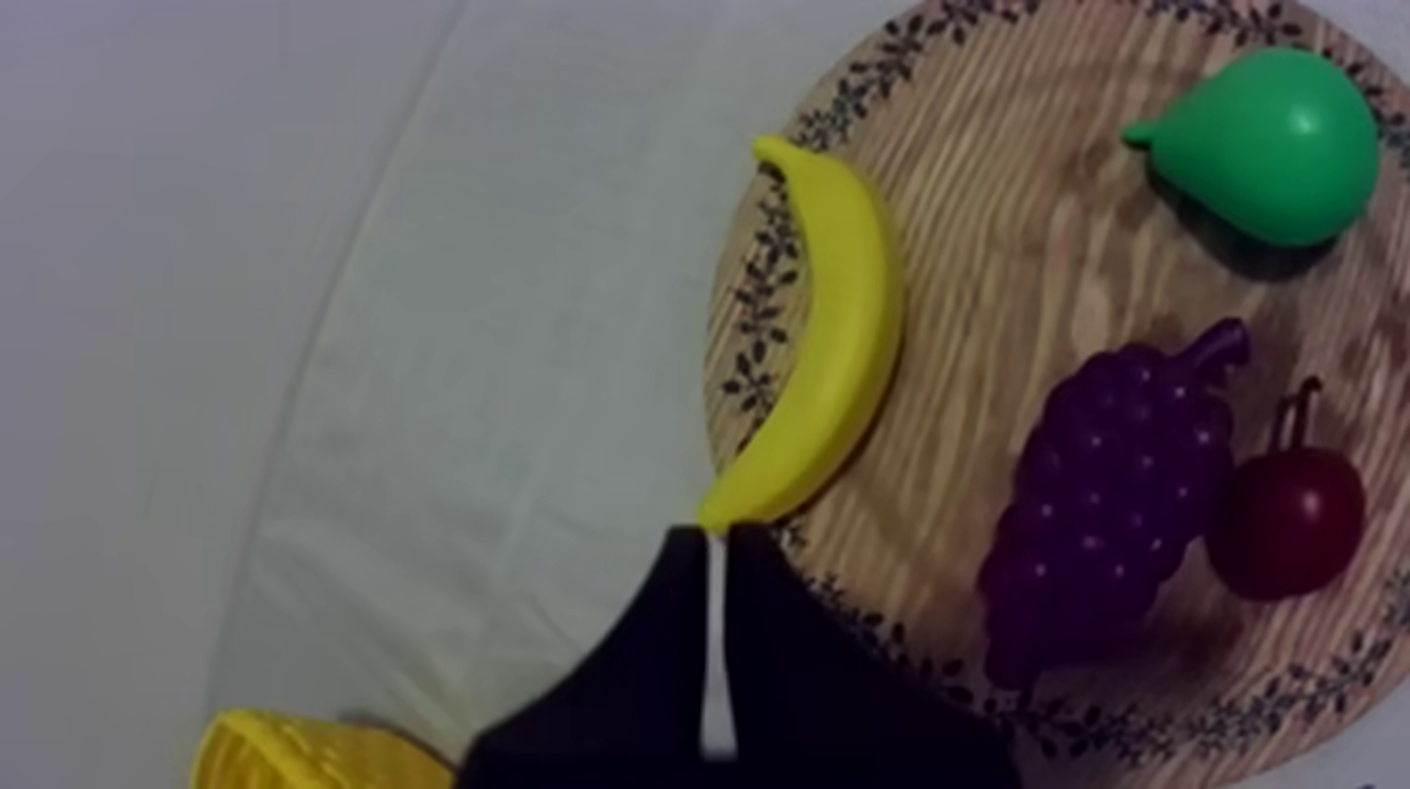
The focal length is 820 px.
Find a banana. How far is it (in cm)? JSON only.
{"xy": [796, 454], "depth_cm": 29.2}
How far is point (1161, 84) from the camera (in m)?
0.275
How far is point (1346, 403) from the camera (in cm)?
22.7
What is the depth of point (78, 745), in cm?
43.5
